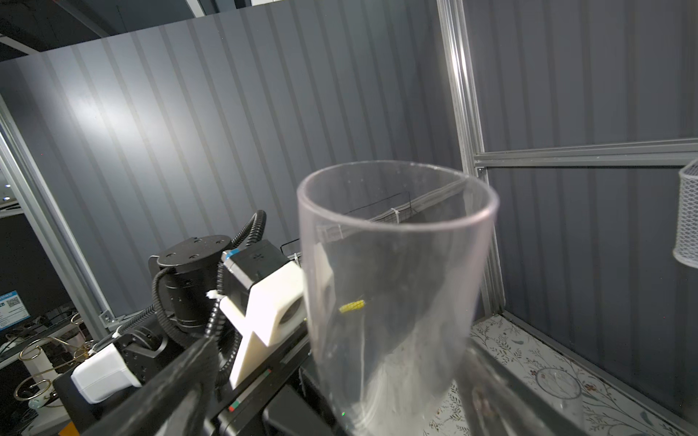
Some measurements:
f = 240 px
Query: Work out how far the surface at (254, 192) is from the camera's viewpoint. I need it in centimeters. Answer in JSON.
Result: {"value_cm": 60.8}
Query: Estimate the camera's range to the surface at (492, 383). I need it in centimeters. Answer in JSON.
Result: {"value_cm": 7.2}
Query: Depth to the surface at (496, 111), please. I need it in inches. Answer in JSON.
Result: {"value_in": 24.6}
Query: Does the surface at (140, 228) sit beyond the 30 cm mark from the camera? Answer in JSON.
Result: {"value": true}
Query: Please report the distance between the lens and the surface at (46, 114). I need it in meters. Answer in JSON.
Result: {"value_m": 0.497}
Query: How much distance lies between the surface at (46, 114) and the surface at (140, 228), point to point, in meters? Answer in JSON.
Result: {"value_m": 0.270}
